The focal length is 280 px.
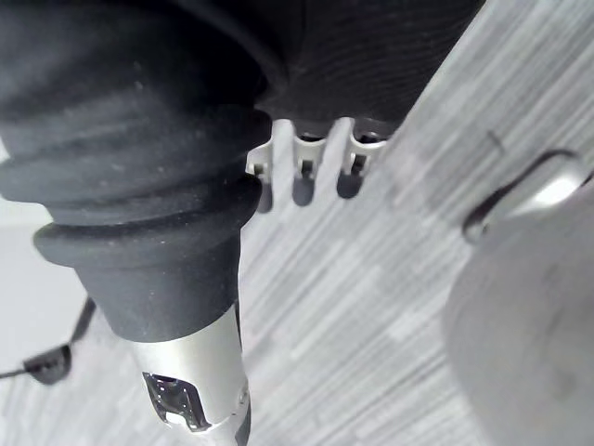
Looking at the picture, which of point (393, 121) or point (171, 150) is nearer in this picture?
point (171, 150)

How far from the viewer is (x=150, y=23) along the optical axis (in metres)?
0.051

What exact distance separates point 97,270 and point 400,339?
59.7 cm

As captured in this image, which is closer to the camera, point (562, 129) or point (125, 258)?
point (125, 258)

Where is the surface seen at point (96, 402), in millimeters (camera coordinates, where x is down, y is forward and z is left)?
(543, 908, 640)

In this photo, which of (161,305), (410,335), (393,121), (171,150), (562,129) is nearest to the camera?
(171,150)

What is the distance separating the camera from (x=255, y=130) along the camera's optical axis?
0.061 m

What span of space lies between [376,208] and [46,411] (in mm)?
1387

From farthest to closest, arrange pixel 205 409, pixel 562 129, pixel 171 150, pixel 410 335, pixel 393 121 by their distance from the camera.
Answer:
1. pixel 410 335
2. pixel 562 129
3. pixel 205 409
4. pixel 393 121
5. pixel 171 150

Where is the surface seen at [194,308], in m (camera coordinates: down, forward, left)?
(0.020, 0.078, 0.027)

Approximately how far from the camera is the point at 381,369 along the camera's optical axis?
58.9cm

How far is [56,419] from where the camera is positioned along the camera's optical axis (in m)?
1.018

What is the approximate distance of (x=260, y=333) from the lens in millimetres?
686

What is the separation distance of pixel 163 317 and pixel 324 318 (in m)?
0.573

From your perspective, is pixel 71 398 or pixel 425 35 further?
pixel 71 398

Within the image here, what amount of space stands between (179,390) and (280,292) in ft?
1.800

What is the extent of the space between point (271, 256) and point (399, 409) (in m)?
0.416

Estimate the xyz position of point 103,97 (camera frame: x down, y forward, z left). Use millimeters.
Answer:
(-24, 48, 33)

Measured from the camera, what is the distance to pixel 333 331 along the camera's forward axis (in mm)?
615

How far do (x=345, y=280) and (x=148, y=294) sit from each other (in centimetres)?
54.2

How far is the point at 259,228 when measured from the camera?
63.5 cm

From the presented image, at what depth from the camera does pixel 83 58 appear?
0.171 feet

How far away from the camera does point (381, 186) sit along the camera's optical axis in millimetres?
532
